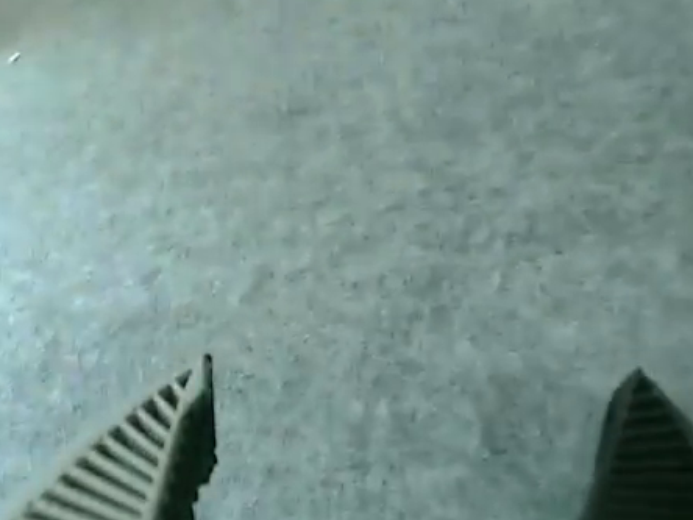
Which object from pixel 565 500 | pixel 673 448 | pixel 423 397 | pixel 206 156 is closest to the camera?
pixel 673 448

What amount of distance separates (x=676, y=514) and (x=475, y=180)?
19.7 cm

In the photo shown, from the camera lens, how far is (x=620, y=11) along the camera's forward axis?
0.305 m

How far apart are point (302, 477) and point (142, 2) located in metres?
0.323

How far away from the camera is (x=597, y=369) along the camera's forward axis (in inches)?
8.95

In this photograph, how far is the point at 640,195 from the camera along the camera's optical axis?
25.6cm

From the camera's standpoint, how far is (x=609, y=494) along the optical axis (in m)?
0.096

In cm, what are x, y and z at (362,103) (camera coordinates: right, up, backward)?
(0.7, 7.1, -32.2)

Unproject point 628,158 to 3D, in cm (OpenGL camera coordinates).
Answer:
(10.2, 3.7, -26.5)

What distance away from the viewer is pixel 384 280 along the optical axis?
0.268m

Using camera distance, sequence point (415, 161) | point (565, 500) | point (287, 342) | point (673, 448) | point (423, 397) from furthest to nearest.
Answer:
point (415, 161) → point (287, 342) → point (423, 397) → point (565, 500) → point (673, 448)

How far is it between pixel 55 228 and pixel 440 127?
0.635 ft

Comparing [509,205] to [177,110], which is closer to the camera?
[509,205]

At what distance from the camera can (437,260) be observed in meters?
0.265

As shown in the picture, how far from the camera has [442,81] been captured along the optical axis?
0.314 meters

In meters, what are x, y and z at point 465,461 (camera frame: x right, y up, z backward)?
(0.037, -0.062, -0.224)

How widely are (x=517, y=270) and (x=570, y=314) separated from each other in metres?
0.024

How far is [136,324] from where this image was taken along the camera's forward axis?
11.55 inches

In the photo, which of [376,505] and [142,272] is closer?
[376,505]

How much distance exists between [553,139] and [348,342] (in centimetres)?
11.2

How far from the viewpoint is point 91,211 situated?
1.117 ft

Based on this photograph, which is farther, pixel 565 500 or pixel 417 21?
pixel 417 21

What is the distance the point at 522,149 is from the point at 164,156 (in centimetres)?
17.1
